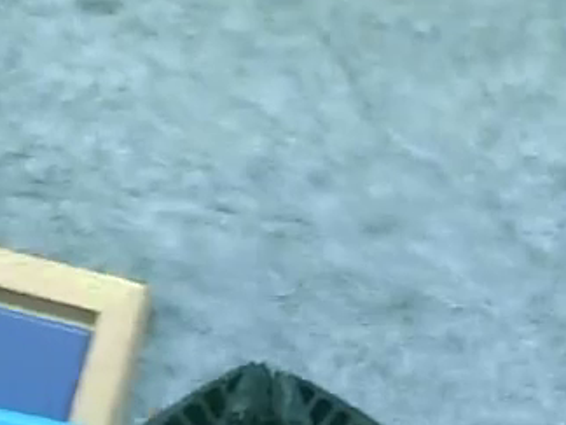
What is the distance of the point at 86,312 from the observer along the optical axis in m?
0.198

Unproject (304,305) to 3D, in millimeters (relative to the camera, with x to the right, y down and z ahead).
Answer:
(5, 23, 196)

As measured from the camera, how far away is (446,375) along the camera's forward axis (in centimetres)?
18.7

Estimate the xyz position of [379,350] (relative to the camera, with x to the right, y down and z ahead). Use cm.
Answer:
(2.4, 3.4, 19.1)

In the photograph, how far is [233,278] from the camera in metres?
0.201

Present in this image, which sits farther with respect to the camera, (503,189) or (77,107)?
(77,107)

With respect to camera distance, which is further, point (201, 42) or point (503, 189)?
point (201, 42)

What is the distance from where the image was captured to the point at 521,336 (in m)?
0.187

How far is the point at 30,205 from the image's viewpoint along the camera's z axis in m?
0.213

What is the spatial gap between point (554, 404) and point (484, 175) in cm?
5.8

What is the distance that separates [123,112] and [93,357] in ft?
0.216

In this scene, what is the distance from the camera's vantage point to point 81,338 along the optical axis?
0.195 metres

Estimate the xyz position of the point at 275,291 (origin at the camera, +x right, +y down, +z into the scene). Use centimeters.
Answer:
(-0.2, 2.0, 19.8)

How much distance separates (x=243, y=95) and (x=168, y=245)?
0.045 metres

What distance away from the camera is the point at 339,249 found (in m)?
0.199

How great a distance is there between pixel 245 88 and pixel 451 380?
0.093 meters

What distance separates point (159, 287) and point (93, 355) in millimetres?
23

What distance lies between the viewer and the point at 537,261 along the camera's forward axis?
191 mm

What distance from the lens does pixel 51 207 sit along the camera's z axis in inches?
8.34

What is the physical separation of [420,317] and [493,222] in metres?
0.030
